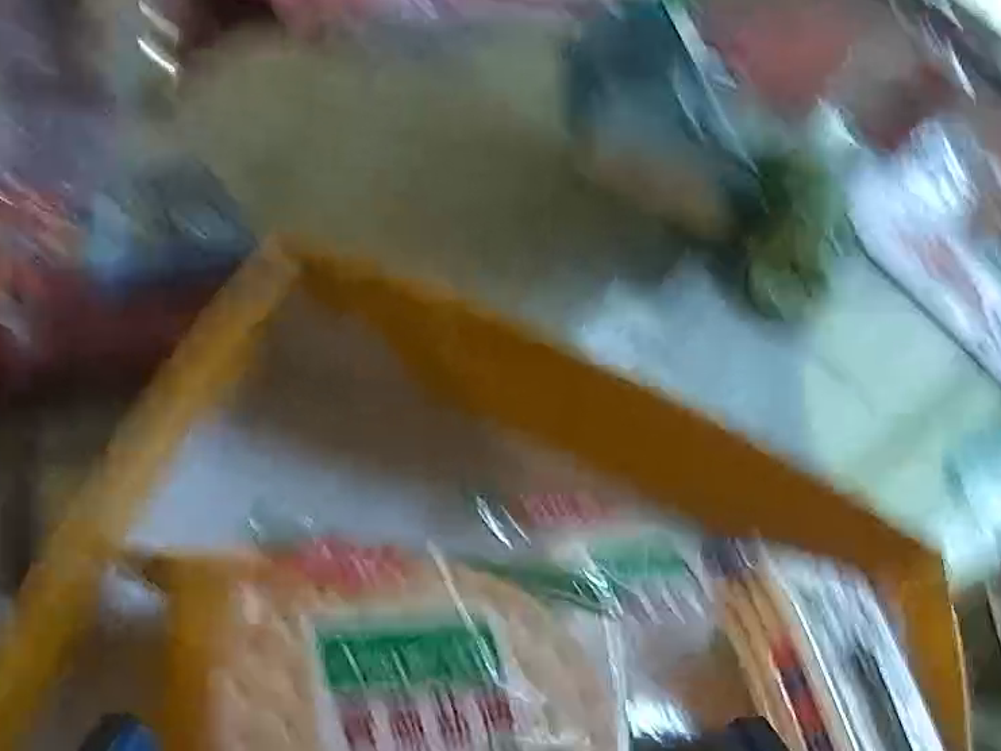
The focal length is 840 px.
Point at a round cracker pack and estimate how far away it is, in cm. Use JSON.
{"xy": [418, 723], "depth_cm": 13.3}
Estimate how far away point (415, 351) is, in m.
0.234
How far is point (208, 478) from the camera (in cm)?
20.1
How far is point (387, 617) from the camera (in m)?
0.145
